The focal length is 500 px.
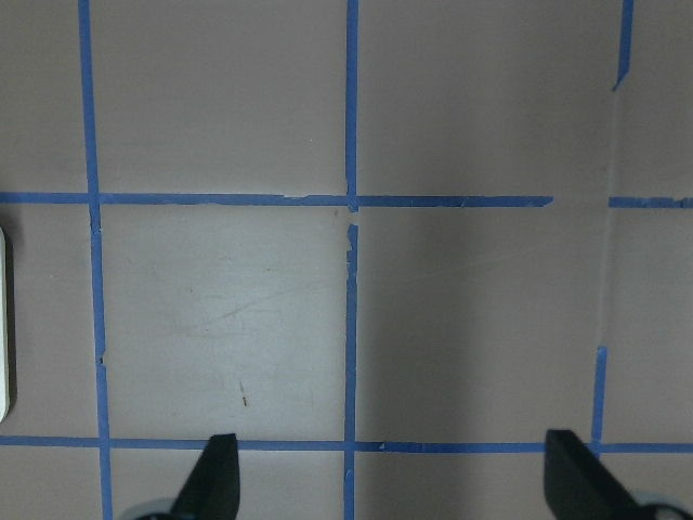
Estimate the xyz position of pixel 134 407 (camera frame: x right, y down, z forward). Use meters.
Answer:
(-0.209, 0.142, 0.488)

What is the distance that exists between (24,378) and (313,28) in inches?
16.92

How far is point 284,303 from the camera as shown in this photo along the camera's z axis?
476 mm

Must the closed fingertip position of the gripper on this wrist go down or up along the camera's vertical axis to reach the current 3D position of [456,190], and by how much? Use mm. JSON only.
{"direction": "up", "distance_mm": 124}

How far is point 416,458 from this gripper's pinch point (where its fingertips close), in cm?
36.2

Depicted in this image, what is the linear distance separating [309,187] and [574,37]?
0.893ft

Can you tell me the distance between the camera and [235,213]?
18.36 inches

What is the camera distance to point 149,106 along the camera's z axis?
456mm

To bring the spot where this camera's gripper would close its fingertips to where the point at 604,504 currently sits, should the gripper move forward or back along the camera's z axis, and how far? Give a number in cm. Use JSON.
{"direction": "back", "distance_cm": 5.0}

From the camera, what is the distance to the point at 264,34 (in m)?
0.45

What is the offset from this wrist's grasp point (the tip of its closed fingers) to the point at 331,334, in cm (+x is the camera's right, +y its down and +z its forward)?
(-2.9, 1.1, 31.9)

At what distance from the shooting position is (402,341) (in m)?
0.48

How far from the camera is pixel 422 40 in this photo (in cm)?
44.8

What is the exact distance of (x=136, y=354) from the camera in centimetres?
48.2

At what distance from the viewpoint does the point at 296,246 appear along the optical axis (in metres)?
0.47

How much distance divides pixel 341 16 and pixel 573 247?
298 millimetres

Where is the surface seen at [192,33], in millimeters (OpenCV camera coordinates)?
(-141, -205, 448)

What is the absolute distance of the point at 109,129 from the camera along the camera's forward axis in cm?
45.8

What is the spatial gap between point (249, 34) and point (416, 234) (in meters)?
0.23

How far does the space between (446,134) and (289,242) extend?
174 millimetres

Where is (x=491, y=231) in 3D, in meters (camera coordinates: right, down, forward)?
(0.131, -0.029, 0.466)

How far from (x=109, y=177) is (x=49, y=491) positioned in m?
0.32
